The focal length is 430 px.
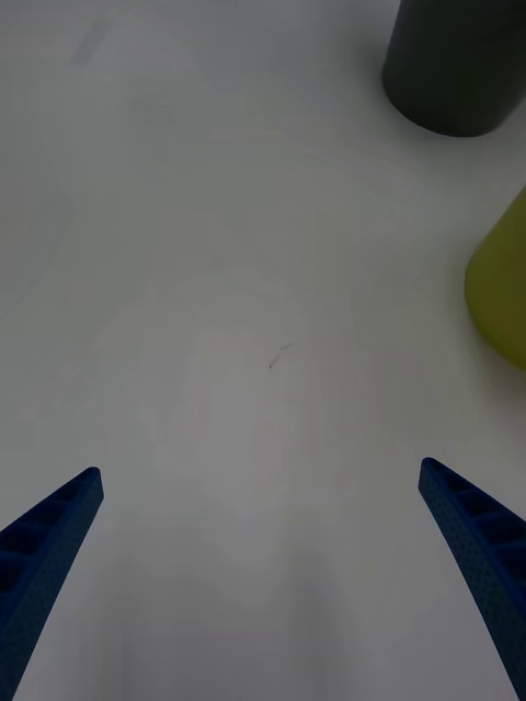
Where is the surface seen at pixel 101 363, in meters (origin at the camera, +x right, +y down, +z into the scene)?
(-0.123, 0.007, 0.336)

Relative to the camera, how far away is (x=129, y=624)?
272 mm

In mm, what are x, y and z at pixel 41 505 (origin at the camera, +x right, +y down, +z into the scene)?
(-67, 47, 132)

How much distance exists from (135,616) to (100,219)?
1.040 feet

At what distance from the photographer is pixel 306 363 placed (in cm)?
35.8

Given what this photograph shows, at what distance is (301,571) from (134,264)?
277mm

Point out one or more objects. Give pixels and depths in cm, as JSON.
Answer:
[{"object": "green bin", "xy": [502, 290], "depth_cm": 34.9}, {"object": "gray bin", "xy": [456, 66], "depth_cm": 41.9}]

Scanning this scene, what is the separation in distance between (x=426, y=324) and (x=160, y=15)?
470mm

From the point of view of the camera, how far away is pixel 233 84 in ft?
1.546

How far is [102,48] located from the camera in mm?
465

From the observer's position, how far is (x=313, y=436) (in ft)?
1.099

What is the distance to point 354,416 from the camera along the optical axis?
0.346 metres

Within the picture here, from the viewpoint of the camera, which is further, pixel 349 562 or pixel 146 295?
pixel 146 295

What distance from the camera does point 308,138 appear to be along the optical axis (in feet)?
1.502

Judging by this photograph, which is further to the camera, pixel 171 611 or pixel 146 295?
pixel 146 295

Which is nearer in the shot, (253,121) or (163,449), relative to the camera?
(163,449)

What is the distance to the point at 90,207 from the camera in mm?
389

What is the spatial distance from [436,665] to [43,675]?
251 millimetres
